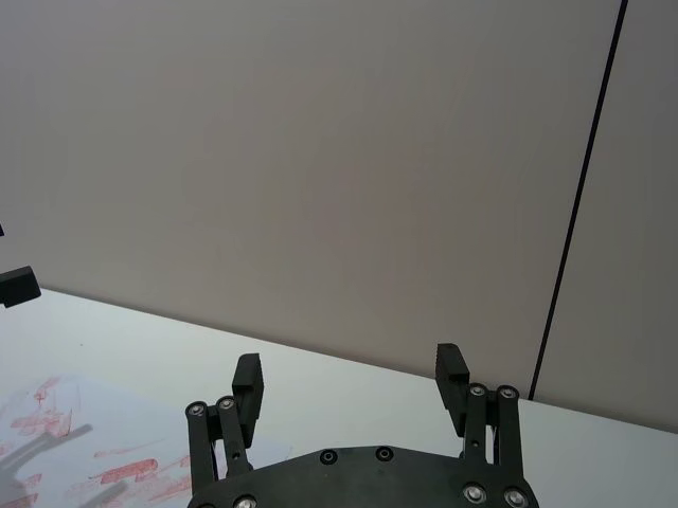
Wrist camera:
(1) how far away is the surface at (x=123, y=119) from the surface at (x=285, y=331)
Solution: Straight line: 33.0 centimetres.
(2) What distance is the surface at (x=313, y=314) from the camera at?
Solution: Somewhere near 51.0 centimetres.
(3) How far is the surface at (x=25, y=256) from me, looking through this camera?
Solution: The depth is 62.6 centimetres.
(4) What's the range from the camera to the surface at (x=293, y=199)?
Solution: Roughly 47.2 centimetres from the viewpoint.
